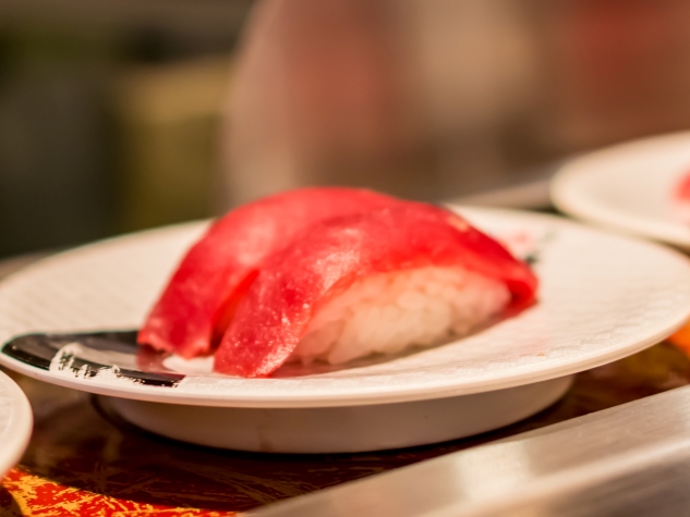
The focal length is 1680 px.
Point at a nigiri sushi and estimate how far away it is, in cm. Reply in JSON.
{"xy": [331, 283], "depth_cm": 32.8}
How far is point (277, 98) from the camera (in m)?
0.50
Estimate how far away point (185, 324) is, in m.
0.34
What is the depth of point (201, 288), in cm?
34.2
